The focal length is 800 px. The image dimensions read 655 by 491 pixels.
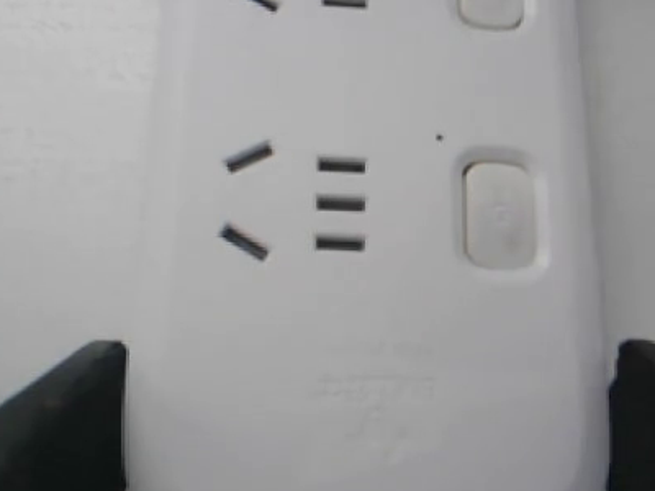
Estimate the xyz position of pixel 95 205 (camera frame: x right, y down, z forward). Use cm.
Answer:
(-4.2, -0.7, 14.7)

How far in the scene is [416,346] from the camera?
114 mm

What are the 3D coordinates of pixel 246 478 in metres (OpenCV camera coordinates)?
(-0.010, 0.030, 0.107)

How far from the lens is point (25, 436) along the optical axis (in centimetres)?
8.9

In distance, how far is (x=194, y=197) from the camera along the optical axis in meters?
0.118

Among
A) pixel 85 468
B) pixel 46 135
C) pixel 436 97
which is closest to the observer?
pixel 85 468

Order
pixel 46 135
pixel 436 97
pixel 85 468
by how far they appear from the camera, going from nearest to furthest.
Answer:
pixel 85 468 → pixel 436 97 → pixel 46 135

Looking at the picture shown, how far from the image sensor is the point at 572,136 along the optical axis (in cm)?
12.9

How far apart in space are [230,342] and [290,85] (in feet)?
0.133

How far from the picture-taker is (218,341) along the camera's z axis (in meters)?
0.112

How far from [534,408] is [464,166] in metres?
0.038

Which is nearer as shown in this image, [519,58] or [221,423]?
[221,423]

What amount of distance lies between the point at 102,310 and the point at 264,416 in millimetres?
46

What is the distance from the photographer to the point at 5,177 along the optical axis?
0.484 feet

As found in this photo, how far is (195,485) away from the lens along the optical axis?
0.107 m

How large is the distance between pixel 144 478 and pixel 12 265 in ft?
0.176

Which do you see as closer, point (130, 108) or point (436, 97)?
point (436, 97)

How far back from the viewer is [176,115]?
0.122 metres

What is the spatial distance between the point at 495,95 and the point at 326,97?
0.028 meters

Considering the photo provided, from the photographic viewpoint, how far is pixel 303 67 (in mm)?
125

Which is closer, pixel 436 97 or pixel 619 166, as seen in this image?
pixel 436 97

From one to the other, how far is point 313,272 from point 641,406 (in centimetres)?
4.8

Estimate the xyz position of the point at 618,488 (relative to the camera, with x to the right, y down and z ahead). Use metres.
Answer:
(0.041, 0.034, 0.114)
